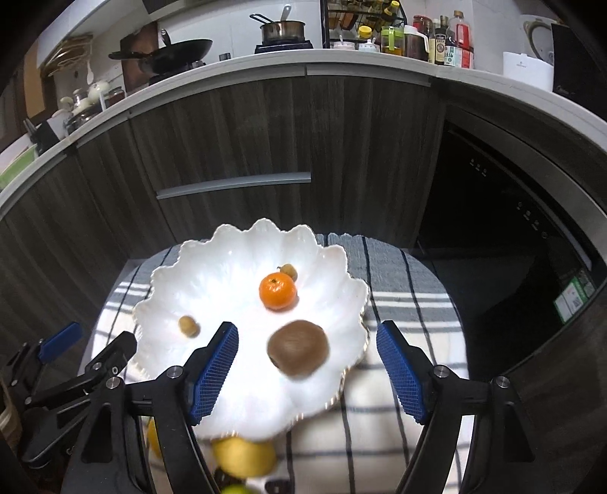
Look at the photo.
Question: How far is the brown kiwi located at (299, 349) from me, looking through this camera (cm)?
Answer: Approximately 21.5 centimeters.

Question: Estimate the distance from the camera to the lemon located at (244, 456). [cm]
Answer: Approximately 14.5 centimeters.

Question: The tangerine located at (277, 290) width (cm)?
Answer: Approximately 4.8 centimeters.

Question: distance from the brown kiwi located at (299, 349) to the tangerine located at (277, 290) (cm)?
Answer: Approximately 8.9 centimeters.

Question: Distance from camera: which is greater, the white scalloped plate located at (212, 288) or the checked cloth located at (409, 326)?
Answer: The white scalloped plate.

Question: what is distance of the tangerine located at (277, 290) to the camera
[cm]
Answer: Approximately 28.3 centimeters.

